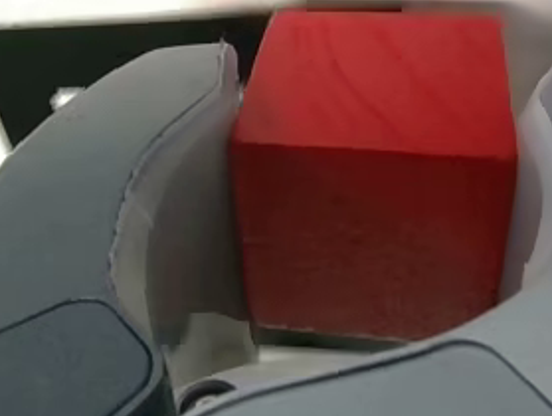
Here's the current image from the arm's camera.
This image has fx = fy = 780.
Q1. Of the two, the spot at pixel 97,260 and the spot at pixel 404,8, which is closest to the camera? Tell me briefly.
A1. It looks like the spot at pixel 97,260 is nearer.

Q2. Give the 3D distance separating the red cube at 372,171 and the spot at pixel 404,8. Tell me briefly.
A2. Around 5.2 centimeters.

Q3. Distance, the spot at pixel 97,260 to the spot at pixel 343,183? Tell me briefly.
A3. Estimated: 4.1 centimeters.

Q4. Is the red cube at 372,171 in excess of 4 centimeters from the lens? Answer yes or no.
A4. Yes.

